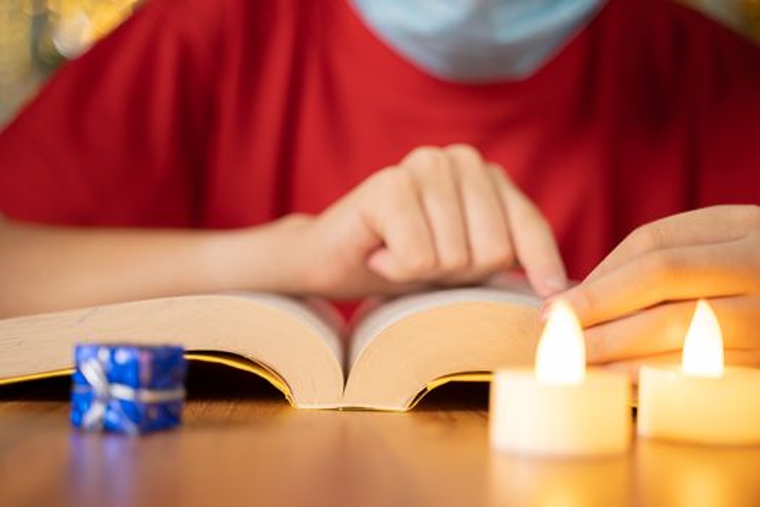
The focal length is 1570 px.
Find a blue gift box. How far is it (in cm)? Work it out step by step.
Position in the image: (128, 387)
Edge pixels: (71, 391), (184, 384)
Span in the image = √((184 − 71)² + (391 − 384)²) = 113 px
True span ≈ 3.3 cm
Distance = focal length × true span ÷ span in the image = 1570 × 3.3 ÷ 113 = 45.8 cm
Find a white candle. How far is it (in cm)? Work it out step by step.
Position in the image: (560, 400)
Edge pixels: (495, 374), (630, 429)
Span in the image = √((630 − 495)² + (429 − 374)²) = 146 px
True span ≈ 3.9 cm
Distance = focal length × true span ÷ span in the image = 1570 × 3.9 ÷ 146 = 41.9 cm
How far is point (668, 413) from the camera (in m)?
0.455
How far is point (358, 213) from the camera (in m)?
0.589
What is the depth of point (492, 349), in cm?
49.9
